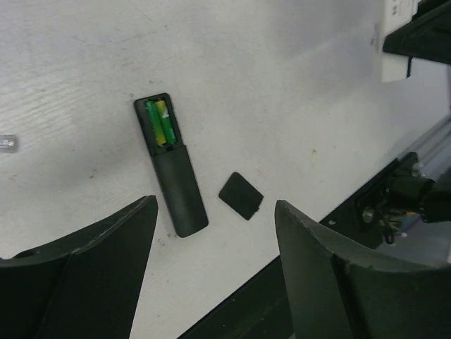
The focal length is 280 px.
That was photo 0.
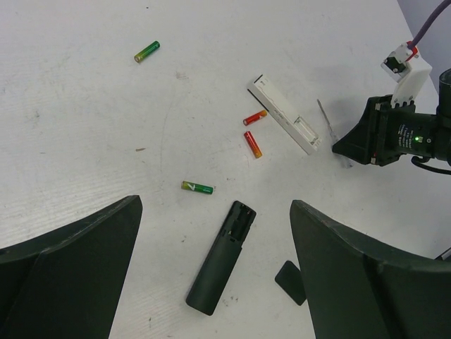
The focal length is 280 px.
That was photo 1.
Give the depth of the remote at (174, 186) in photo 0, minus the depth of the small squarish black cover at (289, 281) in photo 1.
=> -4.5 in.
